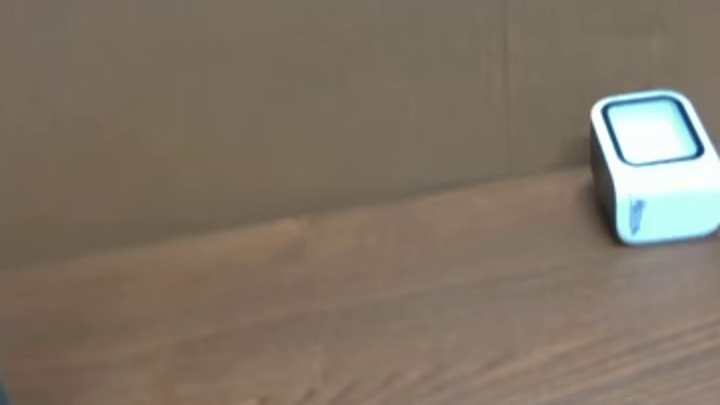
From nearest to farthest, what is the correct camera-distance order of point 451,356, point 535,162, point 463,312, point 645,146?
1. point 451,356
2. point 463,312
3. point 645,146
4. point 535,162

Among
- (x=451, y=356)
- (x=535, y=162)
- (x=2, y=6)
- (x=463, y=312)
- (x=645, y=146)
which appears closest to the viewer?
(x=451, y=356)

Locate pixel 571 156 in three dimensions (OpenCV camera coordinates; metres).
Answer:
(0.224, -0.048, 0.677)

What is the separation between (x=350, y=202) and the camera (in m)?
0.69

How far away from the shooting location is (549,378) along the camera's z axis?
425mm

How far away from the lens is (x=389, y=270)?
56.9cm

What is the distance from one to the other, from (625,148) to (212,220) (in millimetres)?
416

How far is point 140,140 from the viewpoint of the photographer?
2.149ft

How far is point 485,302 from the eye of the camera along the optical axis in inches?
19.96

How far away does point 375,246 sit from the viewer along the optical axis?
23.85 inches

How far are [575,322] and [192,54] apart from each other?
0.41 meters

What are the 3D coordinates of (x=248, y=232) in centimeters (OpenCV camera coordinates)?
(-11.2, 3.2, 66.9)

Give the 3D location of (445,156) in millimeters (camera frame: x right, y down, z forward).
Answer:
(90, -47, 673)

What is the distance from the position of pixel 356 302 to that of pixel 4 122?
0.38 m

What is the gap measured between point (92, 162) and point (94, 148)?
0.02 metres

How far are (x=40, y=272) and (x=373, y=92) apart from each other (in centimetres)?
38.1

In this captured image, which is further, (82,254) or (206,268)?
(82,254)

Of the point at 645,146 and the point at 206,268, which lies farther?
the point at 206,268

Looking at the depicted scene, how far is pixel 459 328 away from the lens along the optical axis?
0.49m

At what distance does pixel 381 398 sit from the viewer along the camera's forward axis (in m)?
0.44

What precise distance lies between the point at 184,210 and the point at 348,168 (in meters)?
0.18

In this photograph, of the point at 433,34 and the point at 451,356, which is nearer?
the point at 451,356

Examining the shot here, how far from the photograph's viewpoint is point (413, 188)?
68.8 cm
